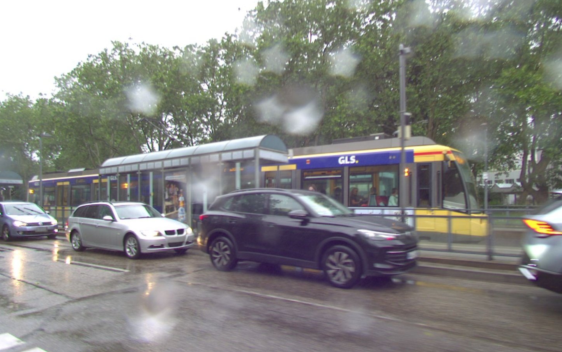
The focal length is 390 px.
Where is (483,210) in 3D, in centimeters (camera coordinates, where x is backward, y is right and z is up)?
(-767, 393, -67)

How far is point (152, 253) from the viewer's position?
9210mm

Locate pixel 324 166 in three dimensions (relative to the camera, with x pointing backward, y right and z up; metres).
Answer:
(-12.93, 1.43, 0.31)

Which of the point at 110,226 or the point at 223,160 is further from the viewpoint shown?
the point at 223,160

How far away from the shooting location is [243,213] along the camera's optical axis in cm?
774

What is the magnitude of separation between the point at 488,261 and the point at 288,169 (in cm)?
753

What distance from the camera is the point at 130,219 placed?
11220 mm

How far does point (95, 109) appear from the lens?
48.8 meters

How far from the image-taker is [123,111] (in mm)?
40141

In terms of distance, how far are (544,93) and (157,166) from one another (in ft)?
71.1

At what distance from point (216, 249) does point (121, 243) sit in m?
3.29

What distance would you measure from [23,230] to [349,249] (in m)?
13.0

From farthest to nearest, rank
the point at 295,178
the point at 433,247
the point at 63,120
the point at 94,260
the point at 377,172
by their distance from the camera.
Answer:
1. the point at 63,120
2. the point at 377,172
3. the point at 295,178
4. the point at 94,260
5. the point at 433,247

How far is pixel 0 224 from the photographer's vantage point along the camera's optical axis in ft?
46.9

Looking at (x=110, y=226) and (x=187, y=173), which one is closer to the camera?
(x=110, y=226)

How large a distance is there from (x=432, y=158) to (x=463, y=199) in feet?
4.46

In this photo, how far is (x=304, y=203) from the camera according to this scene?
6951mm

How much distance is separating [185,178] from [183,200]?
71 cm

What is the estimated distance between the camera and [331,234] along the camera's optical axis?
6.33 metres

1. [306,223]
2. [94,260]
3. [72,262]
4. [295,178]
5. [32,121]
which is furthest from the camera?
[32,121]

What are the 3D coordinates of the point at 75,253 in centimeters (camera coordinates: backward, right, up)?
(-1094, -594, -216)

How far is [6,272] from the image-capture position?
25.7 feet

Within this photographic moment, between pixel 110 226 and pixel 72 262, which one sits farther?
pixel 72 262
